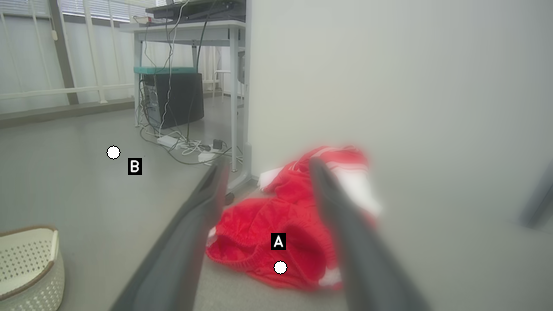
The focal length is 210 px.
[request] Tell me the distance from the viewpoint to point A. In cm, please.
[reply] 23.3
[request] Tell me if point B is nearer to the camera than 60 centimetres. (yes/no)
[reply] no
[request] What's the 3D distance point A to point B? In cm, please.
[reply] 169.3
